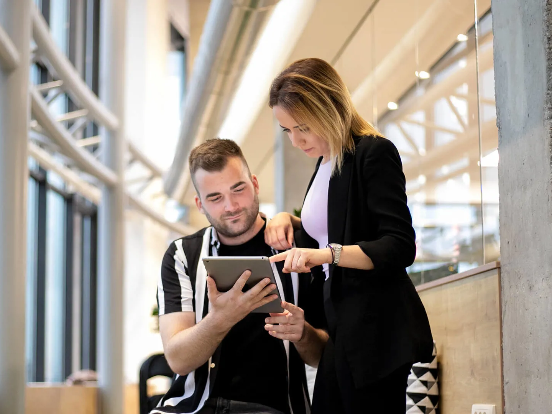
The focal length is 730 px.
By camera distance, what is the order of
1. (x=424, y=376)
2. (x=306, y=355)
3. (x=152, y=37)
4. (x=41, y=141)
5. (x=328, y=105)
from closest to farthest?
1. (x=328, y=105)
2. (x=306, y=355)
3. (x=424, y=376)
4. (x=41, y=141)
5. (x=152, y=37)

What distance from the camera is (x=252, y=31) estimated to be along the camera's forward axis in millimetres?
5498

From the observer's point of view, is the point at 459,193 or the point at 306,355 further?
the point at 459,193

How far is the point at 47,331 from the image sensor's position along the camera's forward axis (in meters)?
10.5

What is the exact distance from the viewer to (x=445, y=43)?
12.0ft

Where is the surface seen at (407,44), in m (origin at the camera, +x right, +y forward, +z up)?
(0.78, 4.32, 0.96)

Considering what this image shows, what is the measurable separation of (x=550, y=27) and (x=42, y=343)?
8978 mm

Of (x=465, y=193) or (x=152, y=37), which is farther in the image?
(x=152, y=37)

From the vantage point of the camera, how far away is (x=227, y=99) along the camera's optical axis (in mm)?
7241

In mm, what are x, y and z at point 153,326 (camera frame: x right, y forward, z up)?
(-2045, 12197, -2000)

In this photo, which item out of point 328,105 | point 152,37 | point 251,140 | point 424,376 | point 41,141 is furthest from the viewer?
point 152,37

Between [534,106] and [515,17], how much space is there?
34cm

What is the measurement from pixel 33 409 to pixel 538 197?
455 centimetres

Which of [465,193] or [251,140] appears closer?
[465,193]

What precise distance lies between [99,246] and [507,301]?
7.00 meters

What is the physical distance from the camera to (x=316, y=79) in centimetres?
214

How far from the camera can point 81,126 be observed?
9.25m

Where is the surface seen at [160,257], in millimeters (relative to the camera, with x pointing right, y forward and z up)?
(-2319, 14561, -1016)

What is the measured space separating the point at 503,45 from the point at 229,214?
1121 mm

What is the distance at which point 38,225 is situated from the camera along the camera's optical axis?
9.88 m

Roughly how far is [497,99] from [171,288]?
1.32 meters

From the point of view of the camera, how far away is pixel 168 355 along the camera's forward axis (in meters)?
2.49

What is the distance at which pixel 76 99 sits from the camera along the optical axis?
8.10 meters
